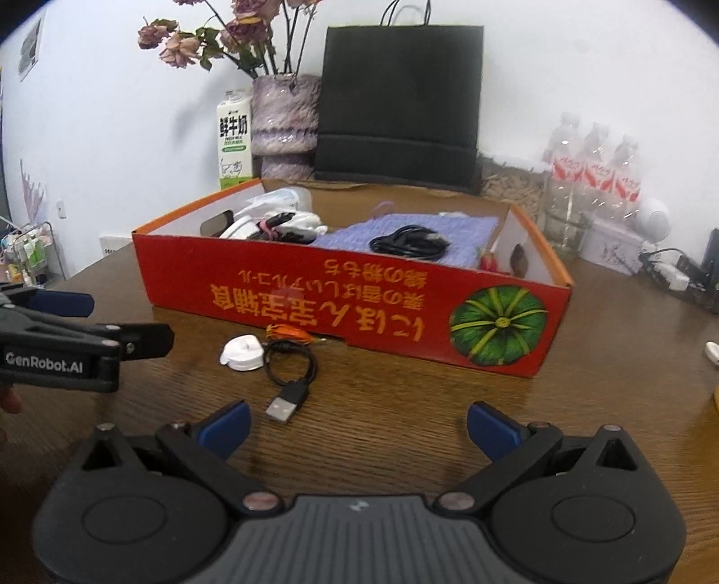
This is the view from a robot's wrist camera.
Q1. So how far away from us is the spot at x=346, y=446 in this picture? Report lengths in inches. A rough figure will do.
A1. 6 inches

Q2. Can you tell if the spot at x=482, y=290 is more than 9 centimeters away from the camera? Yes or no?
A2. Yes

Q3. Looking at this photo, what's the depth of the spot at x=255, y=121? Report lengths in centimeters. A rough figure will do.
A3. 49 centimeters

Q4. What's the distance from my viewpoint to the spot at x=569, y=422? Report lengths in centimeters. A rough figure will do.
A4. 17 centimeters

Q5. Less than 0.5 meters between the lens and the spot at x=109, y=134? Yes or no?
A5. No

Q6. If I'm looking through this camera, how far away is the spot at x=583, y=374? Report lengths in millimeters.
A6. 209 millimeters

